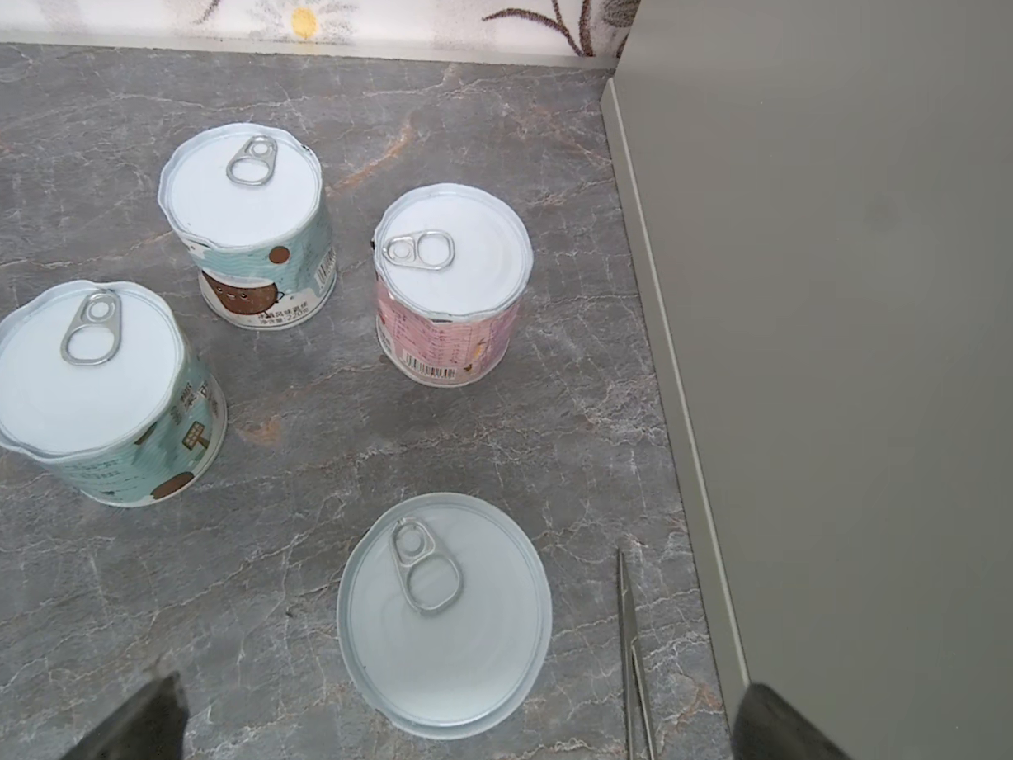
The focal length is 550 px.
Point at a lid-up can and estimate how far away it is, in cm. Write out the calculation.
Position in the image: (445, 613)
Edge pixels: (336, 616), (552, 616)
Apparent size = 552 - 336 = 216 px
Physical size ~ 7.5 cm
Depth = focal length * physical size / apparent size = 550 * 7.5 / 216 = 19.1 cm
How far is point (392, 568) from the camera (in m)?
0.197
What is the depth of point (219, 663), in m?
0.232
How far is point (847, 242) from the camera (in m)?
0.185
